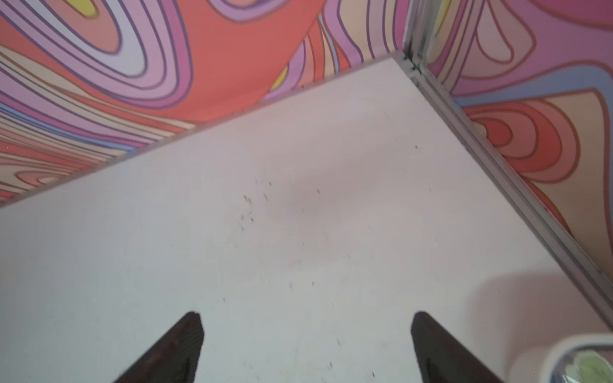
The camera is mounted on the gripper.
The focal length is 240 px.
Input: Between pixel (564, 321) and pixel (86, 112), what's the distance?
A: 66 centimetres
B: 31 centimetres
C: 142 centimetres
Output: A: 66 centimetres
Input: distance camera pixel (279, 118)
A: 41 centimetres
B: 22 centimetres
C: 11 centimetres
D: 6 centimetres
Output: A: 41 centimetres
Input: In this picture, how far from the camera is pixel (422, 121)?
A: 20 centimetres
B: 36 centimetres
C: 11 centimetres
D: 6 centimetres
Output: B: 36 centimetres
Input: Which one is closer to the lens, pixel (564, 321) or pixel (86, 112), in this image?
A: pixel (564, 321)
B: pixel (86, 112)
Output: A: pixel (564, 321)
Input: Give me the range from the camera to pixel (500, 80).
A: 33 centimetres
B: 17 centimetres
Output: A: 33 centimetres
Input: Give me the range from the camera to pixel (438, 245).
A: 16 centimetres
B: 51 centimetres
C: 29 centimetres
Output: C: 29 centimetres
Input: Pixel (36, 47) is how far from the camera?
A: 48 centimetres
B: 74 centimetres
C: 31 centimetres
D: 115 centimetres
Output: C: 31 centimetres
